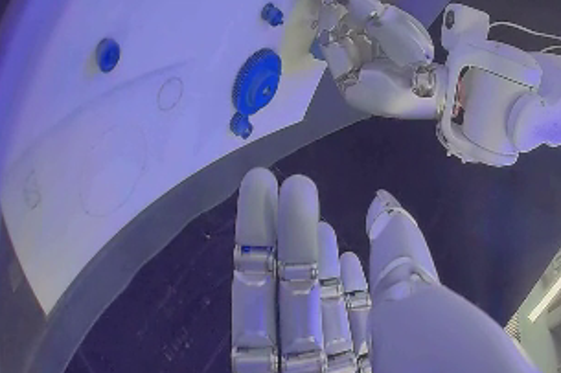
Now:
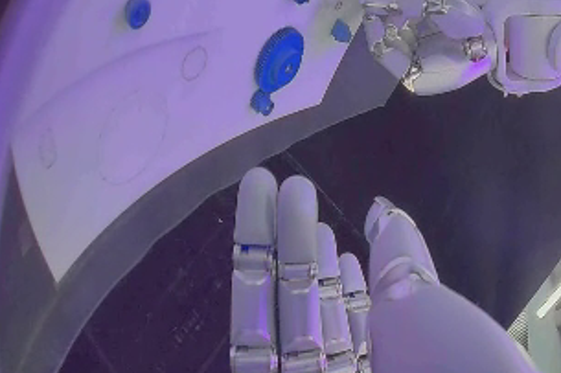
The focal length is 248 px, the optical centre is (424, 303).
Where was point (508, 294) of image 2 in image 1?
[500, 300]
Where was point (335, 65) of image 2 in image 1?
[315, 83]
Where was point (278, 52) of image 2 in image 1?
[255, 75]
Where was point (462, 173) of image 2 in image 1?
[450, 181]
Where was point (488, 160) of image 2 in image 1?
[475, 168]
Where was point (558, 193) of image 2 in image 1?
[546, 198]
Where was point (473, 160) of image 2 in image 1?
[460, 168]
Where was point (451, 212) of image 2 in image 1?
[439, 220]
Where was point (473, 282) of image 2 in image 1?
[463, 289]
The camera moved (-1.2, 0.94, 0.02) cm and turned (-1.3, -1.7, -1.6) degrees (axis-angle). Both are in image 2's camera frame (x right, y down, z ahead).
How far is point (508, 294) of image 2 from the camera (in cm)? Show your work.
Same point in image 1: (500, 300)
Lens distortion: small
With the camera's turn undone = (500, 300) rotated by (1.3, 1.7, 1.6) degrees = (508, 297)
Parallax in y = 297 - 294 = 3 px, too small to triangulate
Depth by eye ≈ 137.4 cm
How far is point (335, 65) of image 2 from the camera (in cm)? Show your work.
Same point in image 1: (315, 83)
Lens distortion: too large to triangulate
Depth by eye ≈ 29.3 cm
